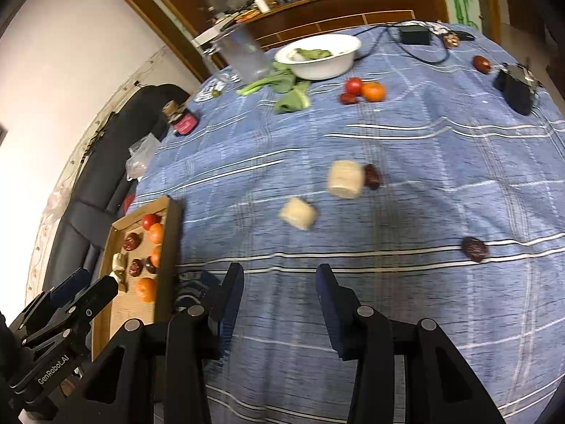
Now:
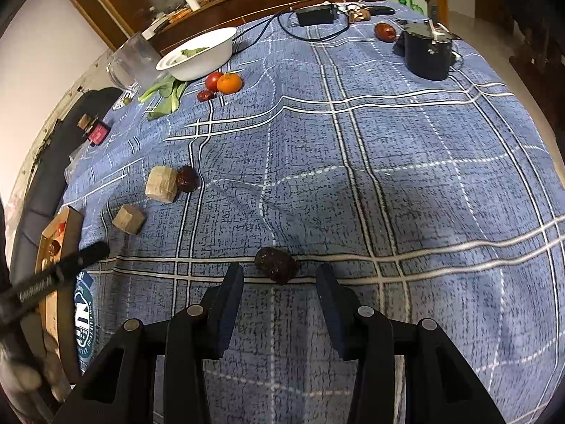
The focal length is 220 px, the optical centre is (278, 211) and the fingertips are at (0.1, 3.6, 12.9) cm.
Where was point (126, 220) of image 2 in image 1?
[307, 213]
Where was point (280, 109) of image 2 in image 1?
[442, 127]
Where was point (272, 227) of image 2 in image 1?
[467, 222]
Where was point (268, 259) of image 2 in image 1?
[474, 244]
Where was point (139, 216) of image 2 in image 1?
[313, 210]
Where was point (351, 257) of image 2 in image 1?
[514, 241]
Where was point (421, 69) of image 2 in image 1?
[516, 105]
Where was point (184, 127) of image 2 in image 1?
[346, 126]
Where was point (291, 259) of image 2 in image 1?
[484, 245]
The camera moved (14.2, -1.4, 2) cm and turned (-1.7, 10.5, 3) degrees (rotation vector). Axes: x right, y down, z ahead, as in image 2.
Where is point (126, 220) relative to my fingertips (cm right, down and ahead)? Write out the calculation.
Match in image 1: (307, 213)
Lens distortion: too large to triangulate
Depth by eye ≈ 18.4 cm
Right of the camera ≈ -15.4 cm
Down from the camera ≈ 0.9 cm
Offset = (right, down, depth) − fingertips = (-15.4, 0.9, 18.4) − (0.1, 3.6, 12.9) = (-15.5, -2.7, 5.5) cm
Is that point where the fingertips would close? no
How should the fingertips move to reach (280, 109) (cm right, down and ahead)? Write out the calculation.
Match in image 1: (442, 127)
Lens distortion: too large to triangulate
Depth by eye ≈ 18.8 cm
Right of the camera ≈ 0.2 cm
Down from the camera ≈ -9.5 cm
Offset = (right, down, depth) − fingertips = (0.2, -9.5, 18.8) − (0.1, 3.6, 12.9) = (0.1, -13.1, 5.9) cm
Is that point where the fingertips would close? no
